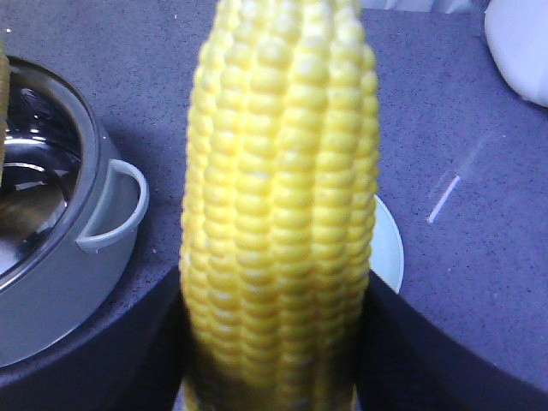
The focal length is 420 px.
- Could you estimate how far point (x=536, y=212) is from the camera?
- Around 44.6 cm
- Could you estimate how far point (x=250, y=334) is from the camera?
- Around 8.9 cm
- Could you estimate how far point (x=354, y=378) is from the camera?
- Around 8.9 cm
